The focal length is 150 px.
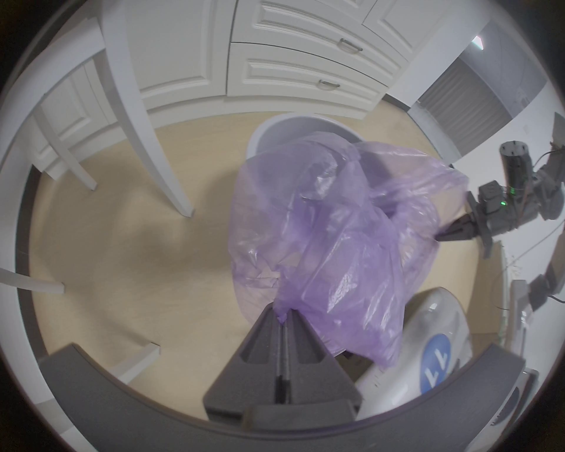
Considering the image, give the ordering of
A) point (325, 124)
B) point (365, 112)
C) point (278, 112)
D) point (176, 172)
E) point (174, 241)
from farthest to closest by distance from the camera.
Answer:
point (365, 112) → point (278, 112) → point (176, 172) → point (174, 241) → point (325, 124)

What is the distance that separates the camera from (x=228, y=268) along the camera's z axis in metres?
0.326

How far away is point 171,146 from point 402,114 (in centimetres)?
237.9

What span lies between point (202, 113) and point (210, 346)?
2.266 ft

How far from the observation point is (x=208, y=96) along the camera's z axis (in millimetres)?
366

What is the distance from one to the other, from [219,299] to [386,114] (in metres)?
1.785

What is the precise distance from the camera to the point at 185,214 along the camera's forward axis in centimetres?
31.7

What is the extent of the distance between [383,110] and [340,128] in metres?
1.511

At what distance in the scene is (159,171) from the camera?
0.579 feet

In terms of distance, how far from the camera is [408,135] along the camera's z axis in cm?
104.0

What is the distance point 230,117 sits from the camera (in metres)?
0.475

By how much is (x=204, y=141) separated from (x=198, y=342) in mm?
550

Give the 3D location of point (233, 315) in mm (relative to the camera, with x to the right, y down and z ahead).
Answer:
(-106, 193, 294)

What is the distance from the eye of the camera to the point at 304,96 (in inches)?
19.67

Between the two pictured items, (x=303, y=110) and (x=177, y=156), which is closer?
(x=177, y=156)

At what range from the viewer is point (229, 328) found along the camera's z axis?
0.283m

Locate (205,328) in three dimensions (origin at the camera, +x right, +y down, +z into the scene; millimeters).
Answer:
(-165, 219, 269)

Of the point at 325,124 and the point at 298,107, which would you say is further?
the point at 298,107

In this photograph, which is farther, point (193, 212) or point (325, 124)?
point (193, 212)

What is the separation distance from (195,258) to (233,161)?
29.0 centimetres

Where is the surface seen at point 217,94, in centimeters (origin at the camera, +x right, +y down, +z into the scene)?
(-20.9, -43.0, 37.6)

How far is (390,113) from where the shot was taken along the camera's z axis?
1110 mm

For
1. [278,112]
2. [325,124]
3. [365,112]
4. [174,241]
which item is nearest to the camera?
[325,124]
